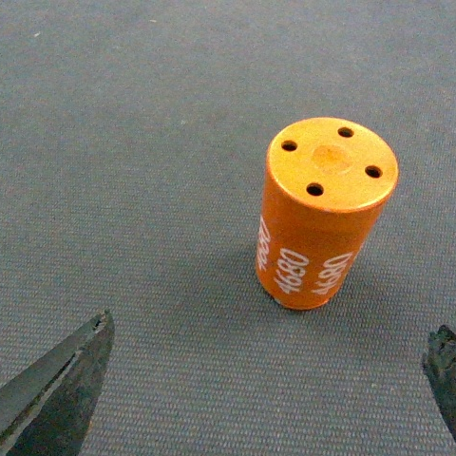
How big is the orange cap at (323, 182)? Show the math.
Real size ≈ 7.9 cm
Edges: (265, 288), (356, 123)
Apparent size = √((356 − 265)² + (288 − 123)²) = 188 px
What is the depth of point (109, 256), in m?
0.191
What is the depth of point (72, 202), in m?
0.212
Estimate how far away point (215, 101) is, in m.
0.264
